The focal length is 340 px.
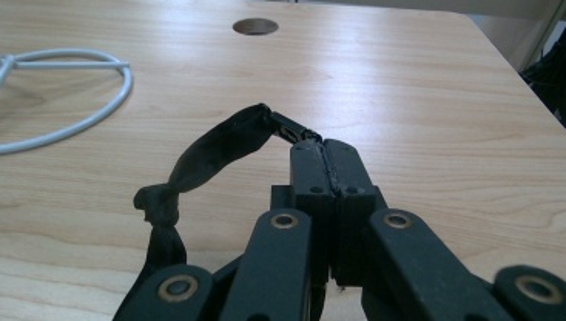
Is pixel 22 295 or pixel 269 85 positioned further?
pixel 269 85

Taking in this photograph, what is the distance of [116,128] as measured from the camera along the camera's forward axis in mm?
226

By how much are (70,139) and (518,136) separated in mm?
301

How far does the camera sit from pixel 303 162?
9.3 cm

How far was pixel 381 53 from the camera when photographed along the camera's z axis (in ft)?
1.03

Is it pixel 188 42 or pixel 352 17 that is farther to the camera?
pixel 352 17

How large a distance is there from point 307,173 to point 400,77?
0.745 feet

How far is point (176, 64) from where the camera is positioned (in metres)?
0.29

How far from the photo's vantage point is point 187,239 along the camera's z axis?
0.541 ft

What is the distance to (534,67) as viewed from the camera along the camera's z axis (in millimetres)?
1110

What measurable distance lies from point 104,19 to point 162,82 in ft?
0.54

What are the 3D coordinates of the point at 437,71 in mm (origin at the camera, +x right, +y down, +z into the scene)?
(137, -79, 290)

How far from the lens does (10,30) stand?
0.34 m

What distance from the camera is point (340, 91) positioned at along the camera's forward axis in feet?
0.86

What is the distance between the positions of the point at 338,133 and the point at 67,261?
16.5 centimetres

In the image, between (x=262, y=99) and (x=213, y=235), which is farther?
(x=262, y=99)

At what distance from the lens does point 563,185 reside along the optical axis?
0.631ft

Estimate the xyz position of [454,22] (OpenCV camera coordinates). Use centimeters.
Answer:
(19.9, -16.1, 37.7)

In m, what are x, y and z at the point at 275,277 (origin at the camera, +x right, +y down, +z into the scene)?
(-0.001, 0.019, 0.056)

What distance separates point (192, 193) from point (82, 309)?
0.07 meters

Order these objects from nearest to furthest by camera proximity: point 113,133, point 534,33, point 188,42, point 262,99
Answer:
point 113,133, point 262,99, point 188,42, point 534,33

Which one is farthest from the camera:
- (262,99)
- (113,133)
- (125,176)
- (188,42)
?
(188,42)

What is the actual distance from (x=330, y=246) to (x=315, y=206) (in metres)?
0.01
